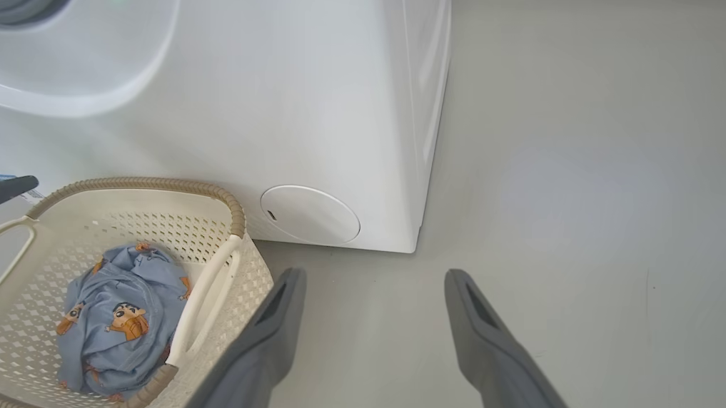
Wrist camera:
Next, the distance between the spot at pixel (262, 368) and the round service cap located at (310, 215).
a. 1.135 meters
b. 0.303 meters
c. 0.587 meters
b
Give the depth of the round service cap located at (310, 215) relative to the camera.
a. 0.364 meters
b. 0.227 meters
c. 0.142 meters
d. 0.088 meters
a
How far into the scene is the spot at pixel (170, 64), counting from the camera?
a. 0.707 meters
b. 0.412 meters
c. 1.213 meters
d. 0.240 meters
d
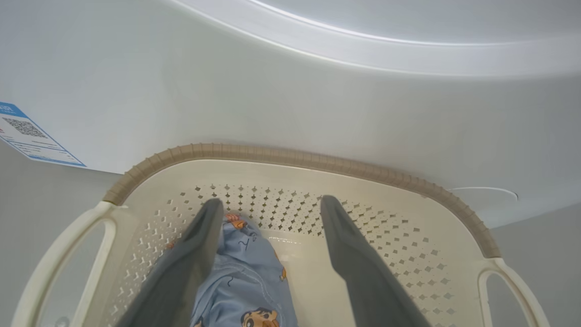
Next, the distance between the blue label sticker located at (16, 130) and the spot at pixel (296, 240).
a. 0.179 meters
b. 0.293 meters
b
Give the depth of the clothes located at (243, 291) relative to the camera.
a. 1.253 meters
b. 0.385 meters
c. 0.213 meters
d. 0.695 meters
c
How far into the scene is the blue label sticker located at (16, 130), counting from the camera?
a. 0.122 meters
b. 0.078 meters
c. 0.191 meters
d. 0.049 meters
c
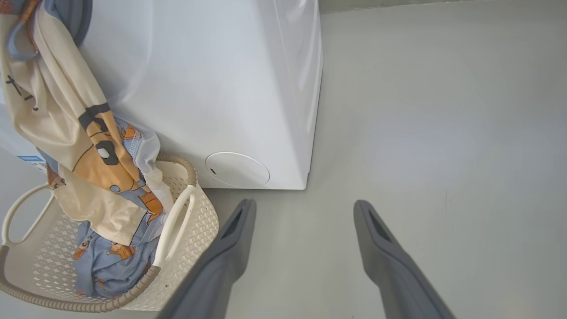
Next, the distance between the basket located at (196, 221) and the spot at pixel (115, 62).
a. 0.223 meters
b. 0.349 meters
a
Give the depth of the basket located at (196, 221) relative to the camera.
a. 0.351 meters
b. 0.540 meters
a
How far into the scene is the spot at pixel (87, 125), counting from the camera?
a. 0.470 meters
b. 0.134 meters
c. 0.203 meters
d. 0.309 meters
d
